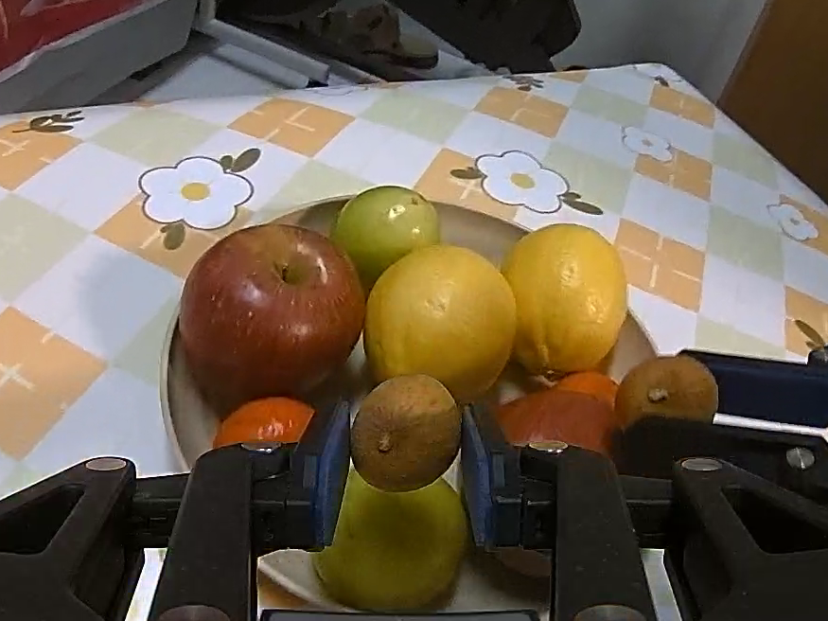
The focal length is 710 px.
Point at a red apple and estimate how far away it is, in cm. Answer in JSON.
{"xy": [272, 314], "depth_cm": 22.0}
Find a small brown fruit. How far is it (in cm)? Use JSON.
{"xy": [405, 432], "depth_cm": 14.8}
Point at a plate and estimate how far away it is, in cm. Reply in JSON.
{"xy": [177, 365], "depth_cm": 23.5}
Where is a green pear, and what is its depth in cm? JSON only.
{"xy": [392, 544], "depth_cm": 18.7}
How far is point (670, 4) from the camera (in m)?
1.280
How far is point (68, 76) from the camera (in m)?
0.986
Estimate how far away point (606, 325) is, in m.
0.264
